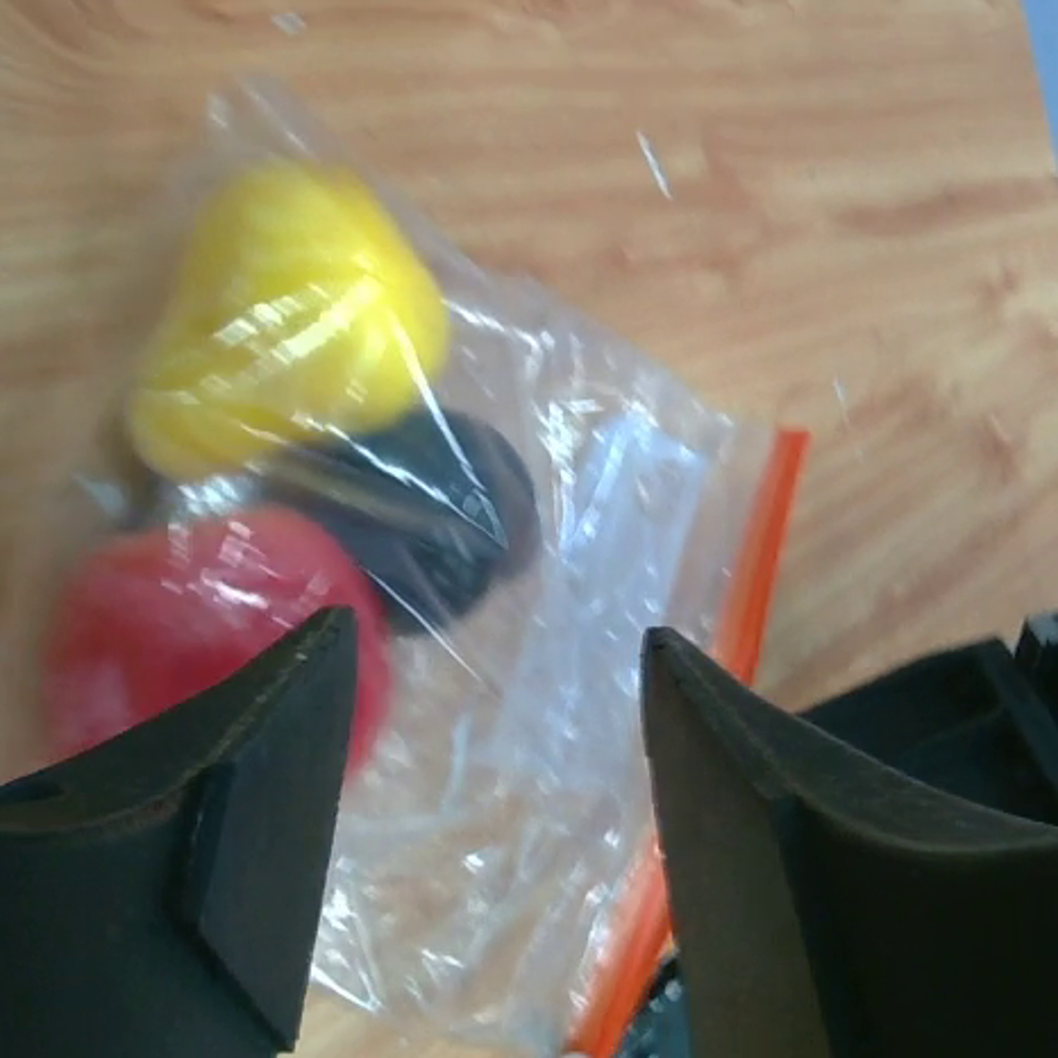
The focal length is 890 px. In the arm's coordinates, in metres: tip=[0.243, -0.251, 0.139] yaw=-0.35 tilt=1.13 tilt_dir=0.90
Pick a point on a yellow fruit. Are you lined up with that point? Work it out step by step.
Yellow fruit: pixel (307, 323)
Where the gripper would land if lowered straight down: (251, 647)
Error right in the picture ≈ -0.015 m (as if seen from straight overhead; perspective puts the point's pixel right of the landing spot)
Error up in the picture ≈ 0.072 m
Picture right, in the arm's axes = (cos(yaw), sin(yaw)) = (cos(-0.35), sin(-0.35)) = (0.939, -0.343)
Picture up, in the arm's axes = (-sin(yaw), cos(yaw)) = (0.343, 0.939)
Move = error right × picture right + error up × picture up = -0.015 × (0.939, -0.343) + 0.072 × (0.343, 0.939) = (0.011, 0.073) m
Goal = tip + move = (0.243, -0.251) + (0.011, 0.073) = (0.254, -0.178) m
Distance to move = √(0.011² + 0.073²) = 0.074 m
Lined up (within 0.02 m)? 0.074 ≥ 0.02, so no
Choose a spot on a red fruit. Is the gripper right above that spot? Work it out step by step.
Red fruit: pixel (175, 607)
Where the gripper would land if lowered straight down: (251, 647)
Error right in the picture ≈ -0.039 m
Error up in the picture ≈ 0.006 m
Picture right, in the arm's axes = (cos(yaw), sin(yaw)) = (cos(-0.35), sin(-0.35)) = (0.939, -0.343)
Picture up, in the arm's axes = (-sin(yaw), cos(yaw)) = (0.343, 0.939)
Move = error right × picture right + error up × picture up = -0.039 × (0.939, -0.343) + 0.006 × (0.343, 0.939) = (-0.035, 0.019) m
Goal = tip + move = (0.243, -0.251) + (-0.035, 0.019) = (0.208, -0.232) m
Distance to move = √((-0.035)² + 0.019²) = 0.040 m
Lined up (within 0.02 m)? 0.040 ≥ 0.02, so no
